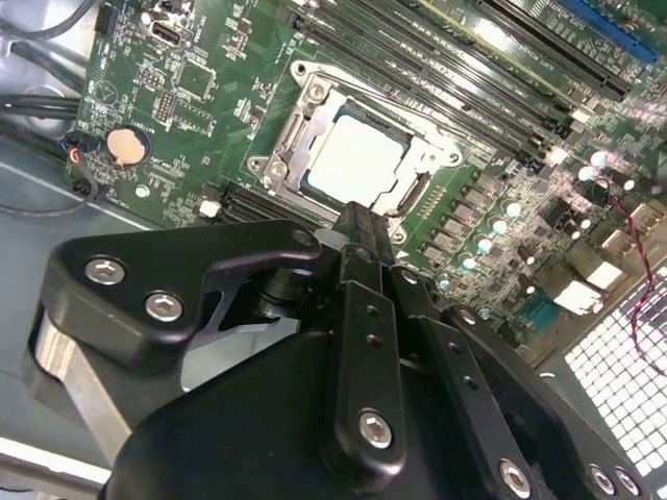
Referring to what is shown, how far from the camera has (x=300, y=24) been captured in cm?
19.7

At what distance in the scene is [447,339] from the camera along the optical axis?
0.096 meters

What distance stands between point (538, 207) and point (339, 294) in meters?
0.190

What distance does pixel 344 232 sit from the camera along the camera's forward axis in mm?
149

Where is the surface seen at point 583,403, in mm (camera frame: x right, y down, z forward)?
(138, 86, 224)

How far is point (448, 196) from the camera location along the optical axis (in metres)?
0.241

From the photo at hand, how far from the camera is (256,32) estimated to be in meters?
0.202

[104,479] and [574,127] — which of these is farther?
[574,127]

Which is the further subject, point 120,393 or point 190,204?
point 190,204

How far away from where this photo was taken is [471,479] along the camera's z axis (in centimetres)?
6.5

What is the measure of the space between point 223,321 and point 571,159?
215mm

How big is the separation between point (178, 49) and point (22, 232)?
0.119 meters

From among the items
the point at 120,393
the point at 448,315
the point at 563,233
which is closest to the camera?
the point at 120,393

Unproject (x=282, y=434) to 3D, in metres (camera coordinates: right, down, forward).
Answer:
(-0.008, 0.029, 0.063)

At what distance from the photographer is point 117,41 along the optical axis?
0.205 metres

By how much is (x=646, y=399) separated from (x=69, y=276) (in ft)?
0.797

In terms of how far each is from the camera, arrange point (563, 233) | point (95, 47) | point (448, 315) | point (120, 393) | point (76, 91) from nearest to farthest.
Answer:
point (120, 393) → point (448, 315) → point (95, 47) → point (76, 91) → point (563, 233)

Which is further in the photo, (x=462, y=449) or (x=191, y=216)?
(x=191, y=216)

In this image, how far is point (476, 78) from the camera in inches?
8.16

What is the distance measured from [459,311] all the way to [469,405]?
4.4 centimetres

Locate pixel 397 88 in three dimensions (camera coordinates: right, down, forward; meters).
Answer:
(0.034, -0.082, 0.211)

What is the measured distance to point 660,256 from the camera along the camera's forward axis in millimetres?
219

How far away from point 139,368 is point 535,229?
242 millimetres
